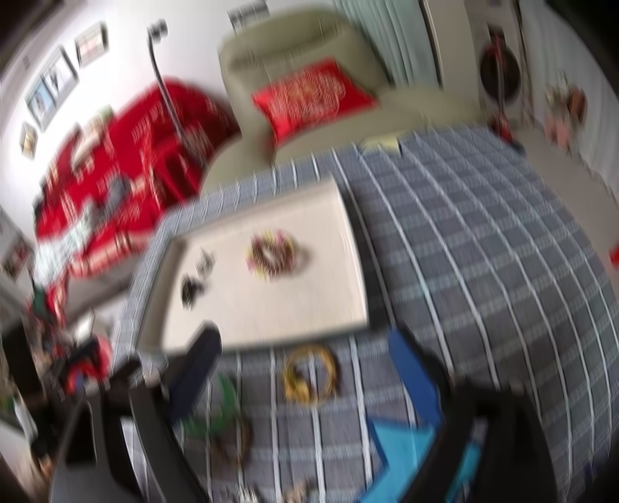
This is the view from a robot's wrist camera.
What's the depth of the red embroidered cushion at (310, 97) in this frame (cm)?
72.6 centimetres
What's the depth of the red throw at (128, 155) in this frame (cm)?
115.4 centimetres
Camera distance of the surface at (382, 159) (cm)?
34.5 centimetres
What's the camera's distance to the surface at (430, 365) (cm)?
7.5 centimetres
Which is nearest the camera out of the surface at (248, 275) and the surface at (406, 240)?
the surface at (406, 240)
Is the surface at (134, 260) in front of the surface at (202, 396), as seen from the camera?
no
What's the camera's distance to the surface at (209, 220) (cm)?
34.8 centimetres
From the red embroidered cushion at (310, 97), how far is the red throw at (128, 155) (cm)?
127.9 centimetres
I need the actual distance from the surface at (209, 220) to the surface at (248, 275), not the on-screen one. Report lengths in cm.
13.0 centimetres
